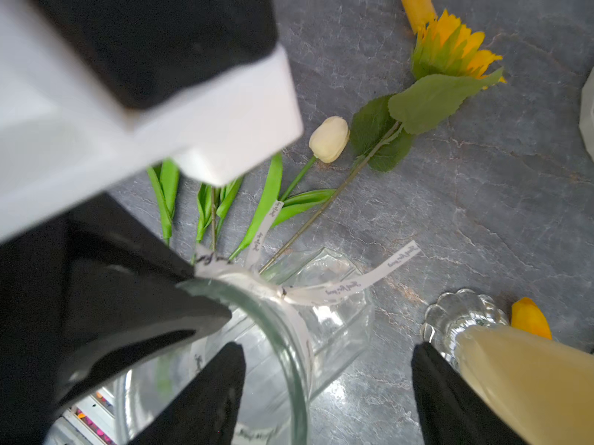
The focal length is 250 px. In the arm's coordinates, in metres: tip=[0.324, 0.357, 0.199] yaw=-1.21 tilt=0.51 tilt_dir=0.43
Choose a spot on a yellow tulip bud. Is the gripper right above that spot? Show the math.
Yellow tulip bud: at (327, 141)
Going straight down, the gripper lands at: (333, 272)
Gap right in the picture ≈ -0.006 m
Gap up in the picture ≈ 0.128 m
Picture right, in the arm's axes = (cos(yaw), sin(yaw)) = (cos(-1.21), sin(-1.21)) = (0.353, -0.936)
Picture up, in the arm's axes = (-sin(yaw), cos(yaw)) = (0.936, 0.353)
Move = gap right × picture right + gap up × picture up = -0.006 × (0.353, -0.936) + 0.128 × (0.936, 0.353) = (0.118, 0.051) m
Target = tip + move = (0.324, 0.357) + (0.118, 0.051) = (0.442, 0.408) m
Length of the move = √(0.118² + 0.051²) = 0.129 m
Lined up (within 0.02 m)? 0.129 ≥ 0.02, so no
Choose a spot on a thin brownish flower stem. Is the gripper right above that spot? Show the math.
Thin brownish flower stem: at (391, 133)
Going straight down, the gripper lands at: (333, 272)
Gap right in the picture ≈ 0.060 m
Gap up in the picture ≈ 0.139 m
Picture right, in the arm's axes = (cos(yaw), sin(yaw)) = (cos(-1.21), sin(-1.21)) = (0.353, -0.936)
Picture up, in the arm's axes = (-sin(yaw), cos(yaw)) = (0.936, 0.353)
Move = gap right × picture right + gap up × picture up = 0.060 × (0.353, -0.936) + 0.139 × (0.936, 0.353) = (0.151, -0.007) m
Target = tip + move = (0.324, 0.357) + (0.151, -0.007) = (0.475, 0.350) m
Length of the move = √(0.151² + (-0.007)²) = 0.151 m
Lined up (within 0.02 m)? 0.151 ≥ 0.02, so no
